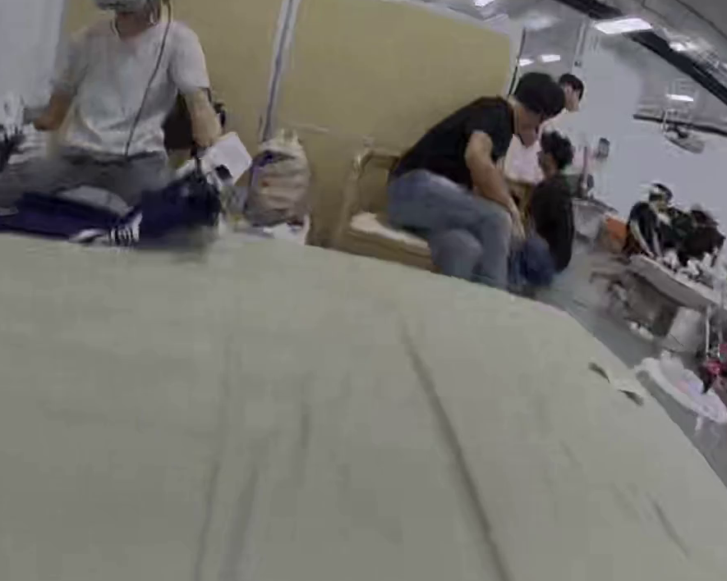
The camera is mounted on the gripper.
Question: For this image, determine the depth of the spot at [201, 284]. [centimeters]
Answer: 79.5 cm

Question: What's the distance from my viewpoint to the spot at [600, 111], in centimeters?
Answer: 729.5 cm

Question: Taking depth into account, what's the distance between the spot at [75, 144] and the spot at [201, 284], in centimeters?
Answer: 87.7 cm

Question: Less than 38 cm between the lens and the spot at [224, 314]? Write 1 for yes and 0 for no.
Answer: 0

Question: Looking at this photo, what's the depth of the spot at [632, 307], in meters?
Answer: 4.149 m

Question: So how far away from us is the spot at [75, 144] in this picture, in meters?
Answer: 1.245 m

